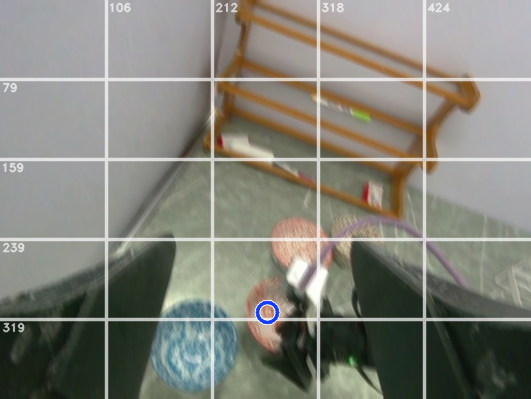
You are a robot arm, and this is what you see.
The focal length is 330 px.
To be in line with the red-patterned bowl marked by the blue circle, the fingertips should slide 0.2 cm right.
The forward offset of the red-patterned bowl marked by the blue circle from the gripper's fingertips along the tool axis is 12.7 cm.
